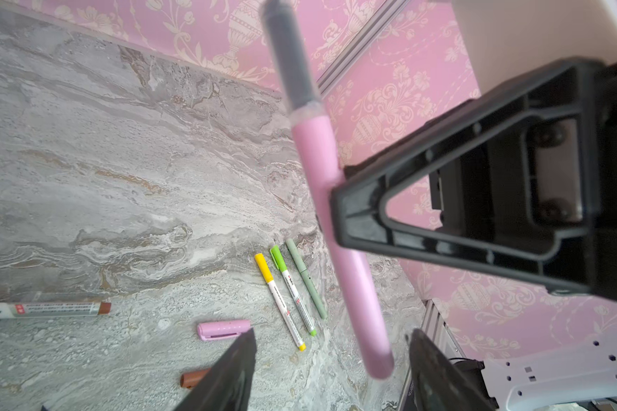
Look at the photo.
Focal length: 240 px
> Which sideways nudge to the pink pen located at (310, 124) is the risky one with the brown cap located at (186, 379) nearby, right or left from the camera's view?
left
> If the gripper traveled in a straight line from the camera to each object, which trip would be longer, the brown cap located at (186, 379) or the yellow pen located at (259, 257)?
the yellow pen
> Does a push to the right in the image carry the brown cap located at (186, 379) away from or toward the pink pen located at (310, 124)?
toward
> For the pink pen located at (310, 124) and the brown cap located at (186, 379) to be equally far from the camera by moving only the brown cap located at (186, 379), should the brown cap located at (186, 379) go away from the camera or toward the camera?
toward the camera
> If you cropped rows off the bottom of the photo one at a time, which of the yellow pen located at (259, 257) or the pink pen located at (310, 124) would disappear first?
the yellow pen
